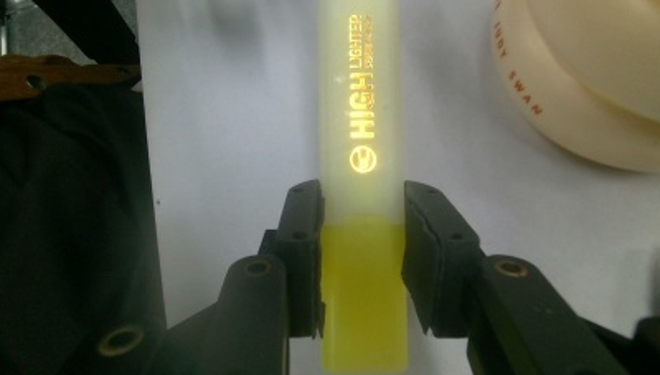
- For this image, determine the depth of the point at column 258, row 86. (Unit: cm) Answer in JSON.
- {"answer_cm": 16.1}
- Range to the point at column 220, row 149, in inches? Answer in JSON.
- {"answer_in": 6.1}
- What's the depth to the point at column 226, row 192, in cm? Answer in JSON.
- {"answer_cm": 15.1}
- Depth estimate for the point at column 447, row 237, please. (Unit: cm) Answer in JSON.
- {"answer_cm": 6.7}
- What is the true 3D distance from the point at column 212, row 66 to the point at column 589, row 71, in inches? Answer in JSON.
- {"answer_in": 5.8}
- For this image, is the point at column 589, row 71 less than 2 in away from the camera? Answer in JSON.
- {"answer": false}
